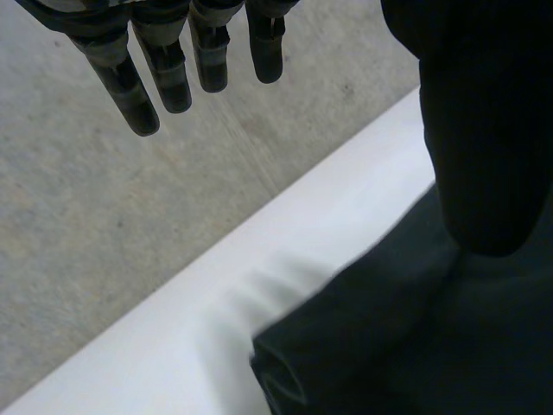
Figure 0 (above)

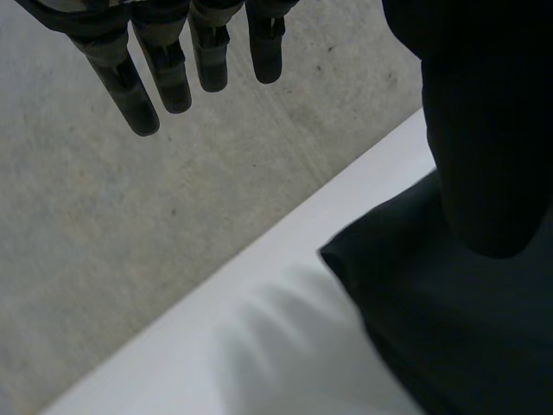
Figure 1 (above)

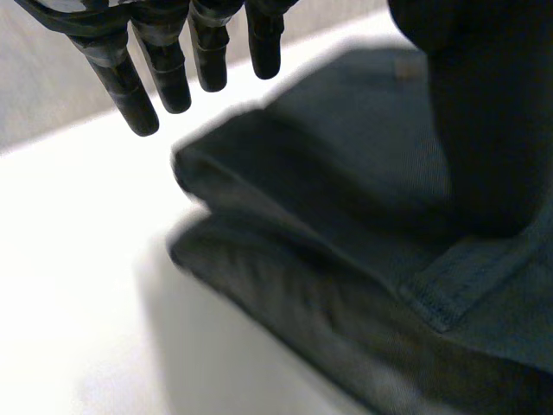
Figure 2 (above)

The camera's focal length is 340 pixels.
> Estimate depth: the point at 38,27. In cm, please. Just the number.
47.6
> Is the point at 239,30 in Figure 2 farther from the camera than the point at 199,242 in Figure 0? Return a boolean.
true
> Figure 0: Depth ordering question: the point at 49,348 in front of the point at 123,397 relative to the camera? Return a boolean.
false
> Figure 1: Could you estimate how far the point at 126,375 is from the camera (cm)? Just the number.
34.7
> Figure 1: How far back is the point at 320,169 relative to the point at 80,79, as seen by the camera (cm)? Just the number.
11.7
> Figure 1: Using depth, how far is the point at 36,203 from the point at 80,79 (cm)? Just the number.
15.7
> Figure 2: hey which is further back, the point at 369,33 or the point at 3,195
point at 369,33
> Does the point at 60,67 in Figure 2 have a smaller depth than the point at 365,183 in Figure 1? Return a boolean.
false
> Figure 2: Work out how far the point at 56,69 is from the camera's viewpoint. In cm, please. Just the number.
50.5
